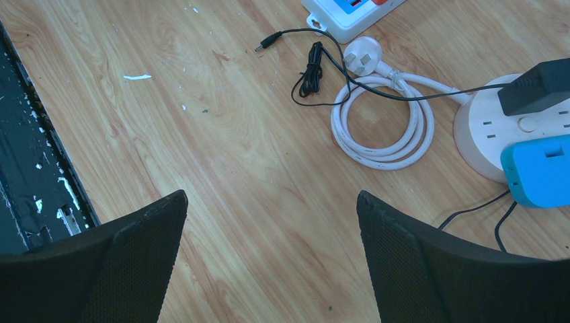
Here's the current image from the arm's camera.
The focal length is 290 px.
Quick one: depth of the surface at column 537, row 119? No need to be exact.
26 cm.
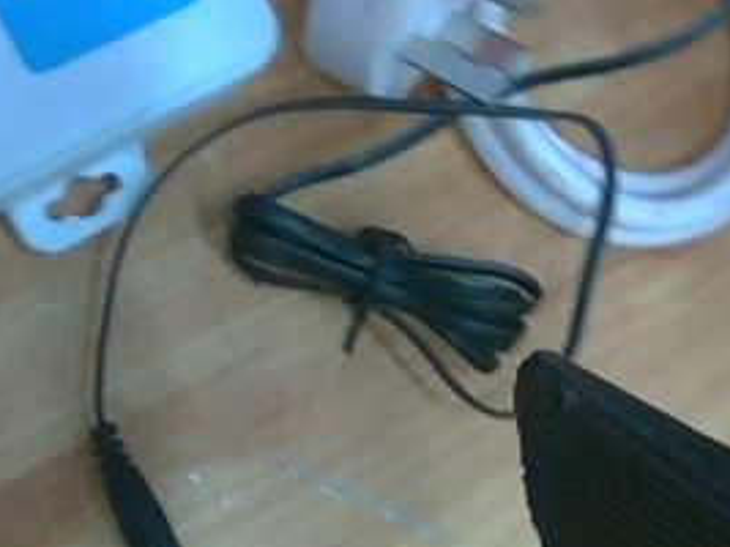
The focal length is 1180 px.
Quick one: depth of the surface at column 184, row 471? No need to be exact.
21 cm.
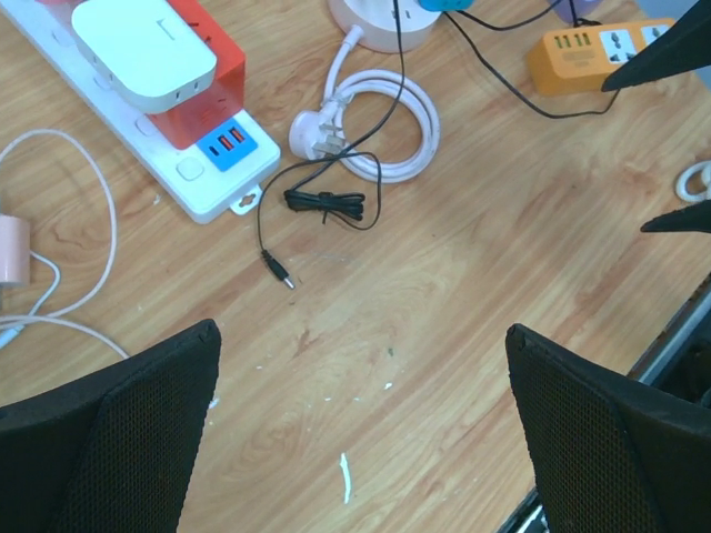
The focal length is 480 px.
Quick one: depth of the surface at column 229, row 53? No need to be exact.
29 cm.
